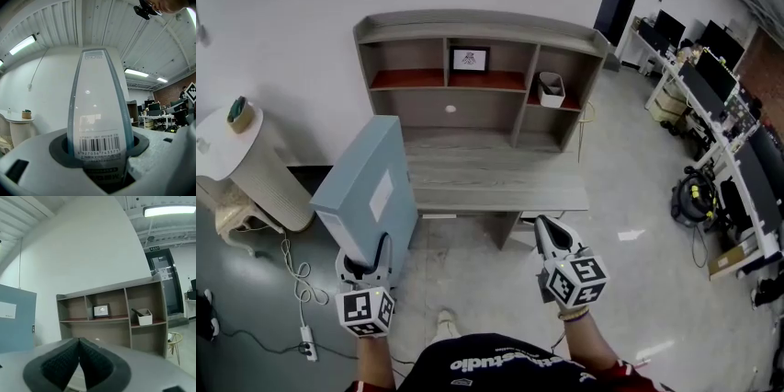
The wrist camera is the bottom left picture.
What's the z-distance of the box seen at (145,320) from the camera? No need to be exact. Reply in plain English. Approximately 552 millimeters.
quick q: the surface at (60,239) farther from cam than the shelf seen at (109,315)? yes
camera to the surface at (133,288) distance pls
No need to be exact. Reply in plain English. Approximately 707 millimeters.
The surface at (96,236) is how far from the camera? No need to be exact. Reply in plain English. Maybe 832 millimeters.
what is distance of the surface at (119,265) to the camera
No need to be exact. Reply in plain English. I'd say 764 millimeters.
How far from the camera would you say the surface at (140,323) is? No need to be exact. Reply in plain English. About 564 millimeters from the camera.
